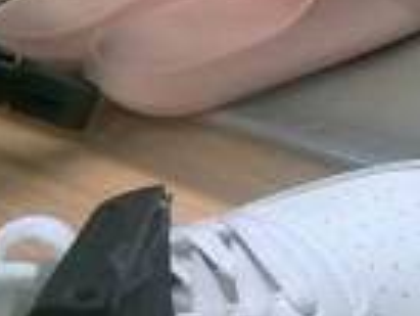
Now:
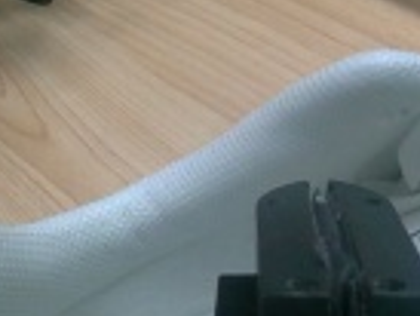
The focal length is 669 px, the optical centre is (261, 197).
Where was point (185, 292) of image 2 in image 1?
out of view
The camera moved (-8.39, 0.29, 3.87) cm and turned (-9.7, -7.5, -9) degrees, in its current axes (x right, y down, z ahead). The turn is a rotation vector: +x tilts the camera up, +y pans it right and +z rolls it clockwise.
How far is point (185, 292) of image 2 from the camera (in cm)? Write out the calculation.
Same point in image 1: out of view, so can't triangulate
Estimated depth: about 16.3 cm
